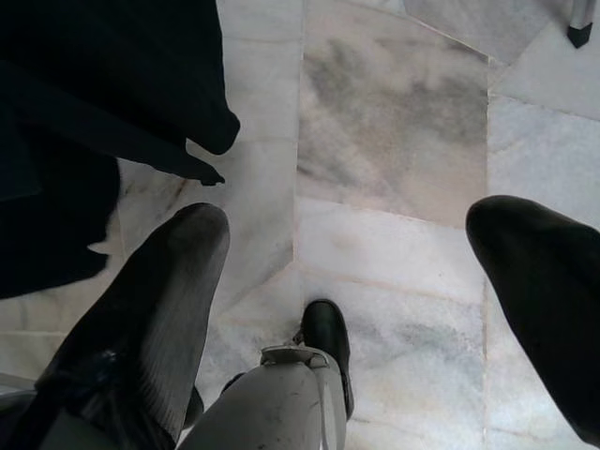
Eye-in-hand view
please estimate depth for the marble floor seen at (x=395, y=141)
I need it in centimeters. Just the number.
63.4

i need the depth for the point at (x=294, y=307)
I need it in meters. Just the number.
0.630

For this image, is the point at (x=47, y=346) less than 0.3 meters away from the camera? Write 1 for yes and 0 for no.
0

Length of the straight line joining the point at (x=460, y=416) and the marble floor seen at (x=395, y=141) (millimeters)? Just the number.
448

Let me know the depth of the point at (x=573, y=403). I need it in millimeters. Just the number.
68

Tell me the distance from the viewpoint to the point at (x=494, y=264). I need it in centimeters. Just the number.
9.2

